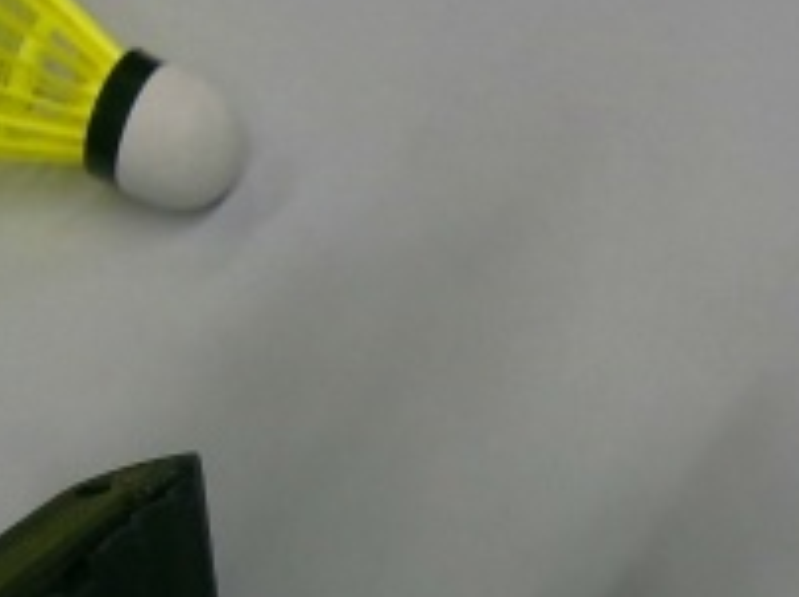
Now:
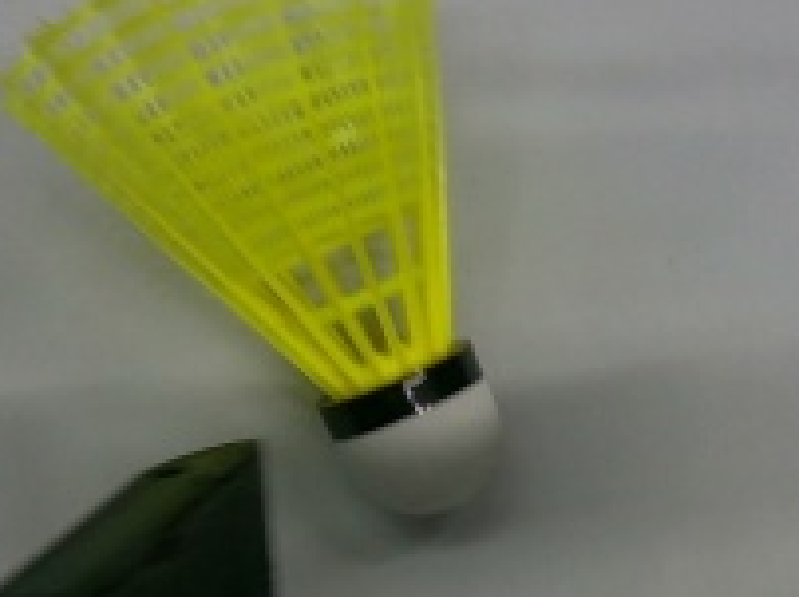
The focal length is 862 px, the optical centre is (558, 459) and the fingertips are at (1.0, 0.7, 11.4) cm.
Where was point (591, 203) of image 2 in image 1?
out of view
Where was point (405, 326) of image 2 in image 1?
[79, 50]
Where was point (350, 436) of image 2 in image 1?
[114, 160]
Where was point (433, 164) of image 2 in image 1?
out of view
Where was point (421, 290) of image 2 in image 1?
[64, 18]
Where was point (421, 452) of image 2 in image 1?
[174, 144]
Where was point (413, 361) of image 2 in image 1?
[106, 72]
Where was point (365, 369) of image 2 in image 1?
[82, 102]
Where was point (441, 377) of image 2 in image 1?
[131, 67]
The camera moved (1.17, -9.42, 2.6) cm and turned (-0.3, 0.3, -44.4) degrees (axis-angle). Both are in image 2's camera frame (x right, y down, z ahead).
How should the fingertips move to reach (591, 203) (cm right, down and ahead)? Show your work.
Match in image 1: out of view, so can't triangulate
Depth by eye ≈ 16.6 cm
Right of the camera = (x - centre x) · depth / focal length = (591 - 558) · 16.6 / 862 = 0.6 cm
Down from the camera = (y - centre y) · depth / focal length = (203 - 459) · 16.6 / 862 = -4.9 cm
From the fingertips = (right, down, depth) - fingertips = (0.6, -4.9, 16.6) - (1.0, 0.7, 11.4) = (-0.4, -5.6, 5.2) cm
If I closed now, would that point be between the fingertips? no
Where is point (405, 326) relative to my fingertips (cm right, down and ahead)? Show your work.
Match in image 1: (79, 50)
Lens distortion: small
With the camera's turn undone = (79, 50) rotated by (0.3, -0.3, 44.4) degrees = (499, -177)
Parallax in y = -177 - 326 = -503 px
Pixels from centre = -177 - 459 = -636 px
Depth = (focal length · move down - pixels from centre · move ahead) / parallax = (862 · (-9.42) - (-636) · 2.6) / (-503) = (-8120.04 - (-1653.6)) / (-503) = -6466.44 / (-503) = 12.9 cm
Right of the camera = (x - centre x) · depth / focal length = (405 - 558) · 12.9 / 862 = -2.3 cm
Down from the camera = (y - centre y) · depth / focal length = (326 - 459) · 12.9 / 862 = -2.0 cm
From the fingertips = (right, down, depth) - fingertips = (-2.3, -2.0, 12.9) - (1.0, 0.7, 11.4) = (-3.3, -2.7, 1.5) cm
If I closed now, would that point be between the fingertips? no
